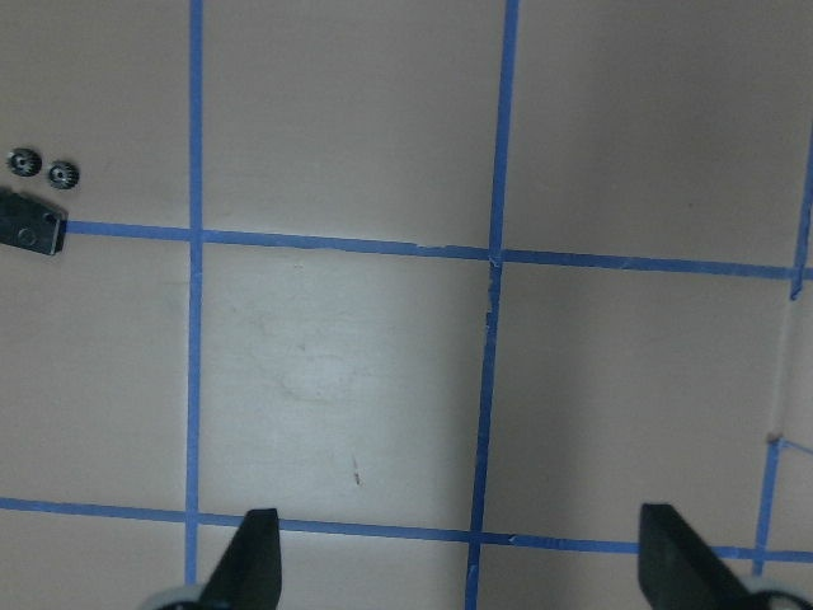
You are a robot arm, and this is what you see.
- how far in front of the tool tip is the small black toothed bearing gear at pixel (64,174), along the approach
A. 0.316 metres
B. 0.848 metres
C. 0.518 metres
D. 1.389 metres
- A. 0.316 metres
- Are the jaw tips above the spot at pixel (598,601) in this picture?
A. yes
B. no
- A. yes
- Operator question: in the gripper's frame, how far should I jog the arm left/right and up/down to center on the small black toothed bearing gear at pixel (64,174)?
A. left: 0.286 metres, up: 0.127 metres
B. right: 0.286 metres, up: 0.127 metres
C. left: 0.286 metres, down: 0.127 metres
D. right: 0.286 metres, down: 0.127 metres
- A. left: 0.286 metres, up: 0.127 metres
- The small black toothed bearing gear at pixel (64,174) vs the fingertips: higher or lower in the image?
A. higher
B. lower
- A. higher
